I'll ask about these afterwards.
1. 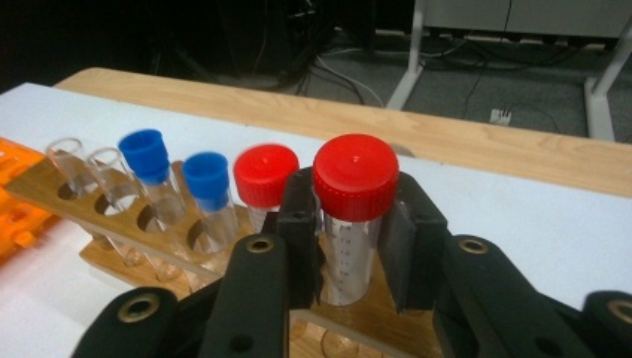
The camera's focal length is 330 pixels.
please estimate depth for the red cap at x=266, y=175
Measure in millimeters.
98

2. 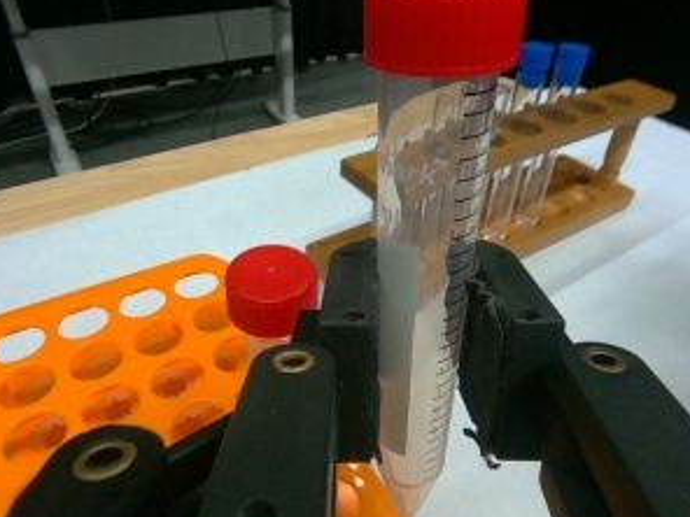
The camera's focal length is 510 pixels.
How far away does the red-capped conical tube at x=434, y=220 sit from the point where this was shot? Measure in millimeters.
68

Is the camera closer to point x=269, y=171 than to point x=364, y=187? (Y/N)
N

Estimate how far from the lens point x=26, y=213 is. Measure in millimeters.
373

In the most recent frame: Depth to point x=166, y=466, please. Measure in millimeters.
63

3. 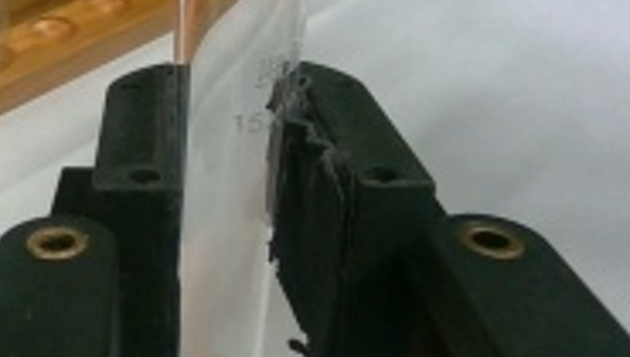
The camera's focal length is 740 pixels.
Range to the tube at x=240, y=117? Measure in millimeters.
76

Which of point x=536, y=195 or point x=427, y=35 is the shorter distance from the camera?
point x=536, y=195

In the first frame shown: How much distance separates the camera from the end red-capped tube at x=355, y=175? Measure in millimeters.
74

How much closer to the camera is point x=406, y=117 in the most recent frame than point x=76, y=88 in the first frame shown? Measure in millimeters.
184

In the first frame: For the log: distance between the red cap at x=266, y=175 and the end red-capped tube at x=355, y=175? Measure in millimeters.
34

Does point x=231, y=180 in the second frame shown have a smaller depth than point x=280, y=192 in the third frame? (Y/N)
N

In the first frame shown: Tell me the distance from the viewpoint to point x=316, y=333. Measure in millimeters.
175

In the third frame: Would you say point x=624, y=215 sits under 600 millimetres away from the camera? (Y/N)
Y

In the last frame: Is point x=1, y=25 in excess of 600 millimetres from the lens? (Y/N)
N

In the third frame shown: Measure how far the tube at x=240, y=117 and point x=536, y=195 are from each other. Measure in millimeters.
242

